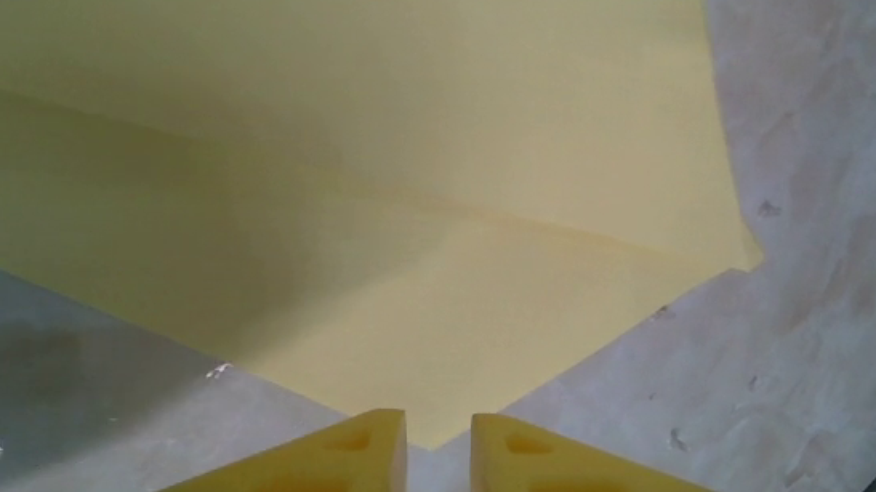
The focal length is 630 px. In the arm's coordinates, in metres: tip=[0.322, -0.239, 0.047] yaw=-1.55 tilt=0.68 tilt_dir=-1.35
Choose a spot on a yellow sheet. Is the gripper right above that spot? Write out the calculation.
Yellow sheet: pixel (386, 162)
Where the gripper would land: (346, 362)
Gap right in the picture ≈ 0.009 m
Gap up in the picture ≈ 0.036 m
Picture right, in the arm's axes = (cos(yaw), sin(yaw)) = (cos(-1.55), sin(-1.55)) = (0.021, -1.000)
Picture up, in the arm's axes = (-sin(yaw), cos(yaw)) = (1.000, 0.021)
Move = gap right · picture right + gap up · picture up = 0.009 · (0.021, -1.000) + 0.036 · (1.000, 0.021) = (0.036, -0.008) m
New position = tip + move = (0.322, -0.239) + (0.036, -0.008) = (0.358, -0.247) m
Length of the move = √(0.036² + (-0.008)²) = 0.037 m
Lined up (within 0.02 m)? 0.037 ≥ 0.02, so no
